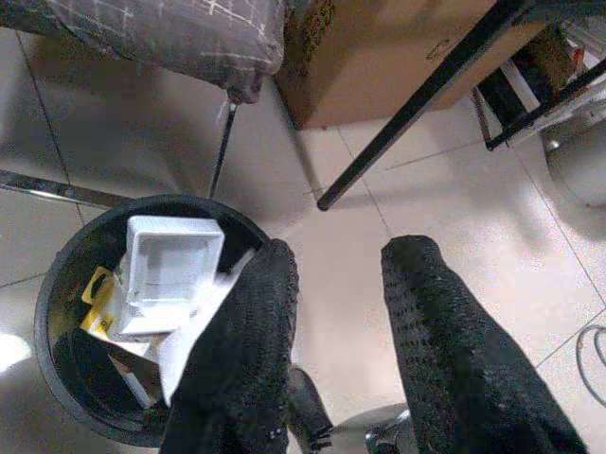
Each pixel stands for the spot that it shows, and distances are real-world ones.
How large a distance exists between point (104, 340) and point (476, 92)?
111.4 cm

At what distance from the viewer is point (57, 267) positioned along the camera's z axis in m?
0.362

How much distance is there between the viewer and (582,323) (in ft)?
3.220

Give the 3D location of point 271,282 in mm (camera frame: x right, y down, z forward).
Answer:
(-7, 11, 75)

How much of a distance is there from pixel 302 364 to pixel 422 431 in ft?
2.065

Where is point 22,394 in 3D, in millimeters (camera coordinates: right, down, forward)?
(-385, 225, 519)

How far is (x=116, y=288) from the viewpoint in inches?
17.47

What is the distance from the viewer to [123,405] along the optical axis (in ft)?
1.425

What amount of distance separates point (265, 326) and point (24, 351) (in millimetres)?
626

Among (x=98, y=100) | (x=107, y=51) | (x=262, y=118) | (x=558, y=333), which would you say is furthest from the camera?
(x=558, y=333)

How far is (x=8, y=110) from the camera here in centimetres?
61.0

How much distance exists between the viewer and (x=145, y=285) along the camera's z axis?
44.6 cm

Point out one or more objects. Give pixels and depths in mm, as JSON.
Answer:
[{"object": "white plastic tray", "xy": [170, 260], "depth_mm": 454}]

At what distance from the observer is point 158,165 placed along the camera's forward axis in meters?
0.677

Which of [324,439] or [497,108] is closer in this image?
[324,439]

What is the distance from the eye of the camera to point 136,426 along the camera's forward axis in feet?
1.271

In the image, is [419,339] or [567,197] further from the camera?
[567,197]

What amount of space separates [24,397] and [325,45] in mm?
694
